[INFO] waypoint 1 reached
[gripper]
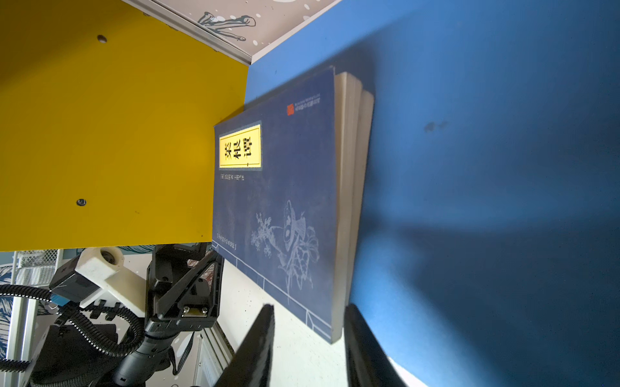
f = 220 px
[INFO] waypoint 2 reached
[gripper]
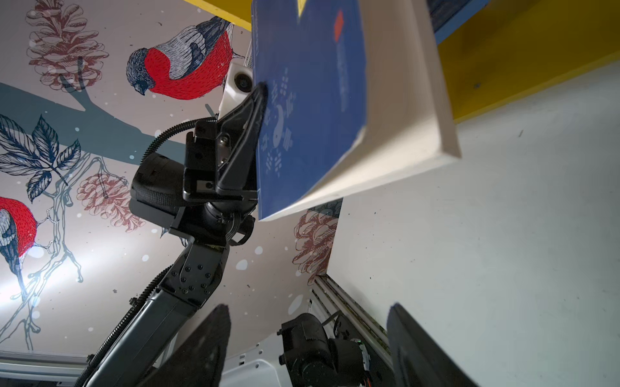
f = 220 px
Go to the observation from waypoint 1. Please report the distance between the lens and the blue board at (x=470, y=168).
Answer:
About 9 cm.
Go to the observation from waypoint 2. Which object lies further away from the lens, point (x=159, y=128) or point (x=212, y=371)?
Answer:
Point (x=159, y=128).
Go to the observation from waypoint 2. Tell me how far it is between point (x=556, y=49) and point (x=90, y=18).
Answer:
About 93 cm.
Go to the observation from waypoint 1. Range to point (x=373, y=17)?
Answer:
About 13 cm.
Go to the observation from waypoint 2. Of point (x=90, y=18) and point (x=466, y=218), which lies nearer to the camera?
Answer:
Point (x=466, y=218).
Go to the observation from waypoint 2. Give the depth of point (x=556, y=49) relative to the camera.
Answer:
About 22 cm.
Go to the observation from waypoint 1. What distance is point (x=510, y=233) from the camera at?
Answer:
About 8 cm.
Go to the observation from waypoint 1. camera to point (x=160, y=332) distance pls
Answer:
About 24 cm.
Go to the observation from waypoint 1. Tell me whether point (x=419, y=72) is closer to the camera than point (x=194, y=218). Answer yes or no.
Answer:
Yes.
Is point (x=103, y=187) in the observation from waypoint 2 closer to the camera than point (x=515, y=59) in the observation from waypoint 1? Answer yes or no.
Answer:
No.
